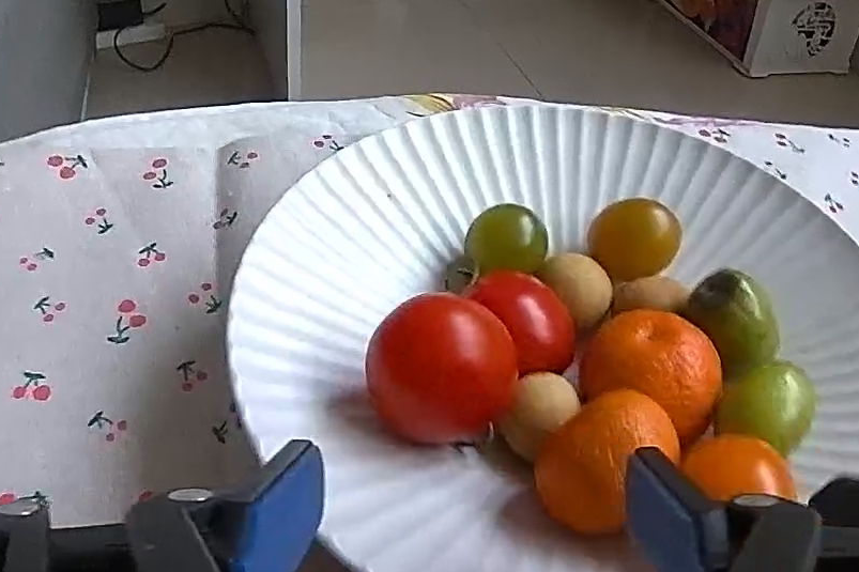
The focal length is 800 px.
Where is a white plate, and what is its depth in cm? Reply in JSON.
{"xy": [447, 534], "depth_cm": 18.7}
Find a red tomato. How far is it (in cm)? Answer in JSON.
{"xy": [442, 359], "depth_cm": 19.5}
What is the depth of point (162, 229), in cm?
29.4
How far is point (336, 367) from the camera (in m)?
0.221
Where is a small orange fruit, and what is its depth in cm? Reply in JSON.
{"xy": [579, 470], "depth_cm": 18.7}
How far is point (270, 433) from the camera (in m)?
0.187
